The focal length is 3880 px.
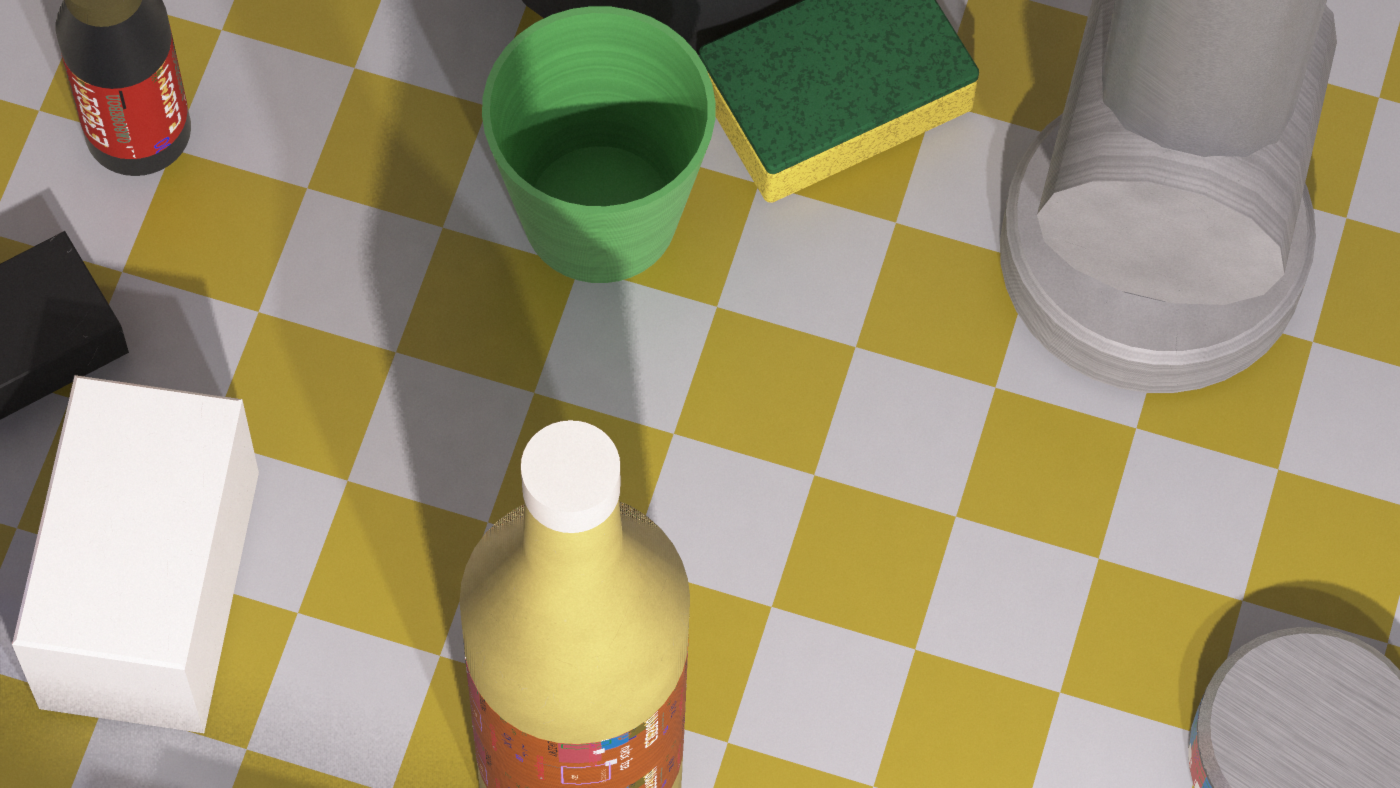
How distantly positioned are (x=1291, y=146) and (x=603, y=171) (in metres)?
0.289

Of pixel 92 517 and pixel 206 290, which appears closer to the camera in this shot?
pixel 92 517

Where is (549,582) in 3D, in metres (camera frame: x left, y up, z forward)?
(0.047, -0.059, 1.225)

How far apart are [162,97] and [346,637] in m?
0.222

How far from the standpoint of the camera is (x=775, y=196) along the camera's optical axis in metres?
1.540

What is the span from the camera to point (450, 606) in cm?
147.5

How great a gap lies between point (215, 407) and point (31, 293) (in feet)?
0.372

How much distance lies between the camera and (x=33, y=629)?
139.0 cm

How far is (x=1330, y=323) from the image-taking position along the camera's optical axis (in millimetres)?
1529

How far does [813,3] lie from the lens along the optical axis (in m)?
1.546

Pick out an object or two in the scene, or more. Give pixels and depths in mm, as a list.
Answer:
- bottle [576,629]: 1238 mm
- block [137,554]: 1402 mm

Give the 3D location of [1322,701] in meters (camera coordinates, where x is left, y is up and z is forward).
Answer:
(-0.229, -0.113, 1.429)

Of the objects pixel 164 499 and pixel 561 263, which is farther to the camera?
pixel 561 263

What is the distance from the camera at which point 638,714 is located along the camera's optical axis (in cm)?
128.9

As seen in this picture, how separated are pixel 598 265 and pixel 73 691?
0.857ft

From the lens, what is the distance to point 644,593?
1248 mm

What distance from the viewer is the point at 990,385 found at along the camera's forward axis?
4.974 ft

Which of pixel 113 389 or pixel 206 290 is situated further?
pixel 206 290
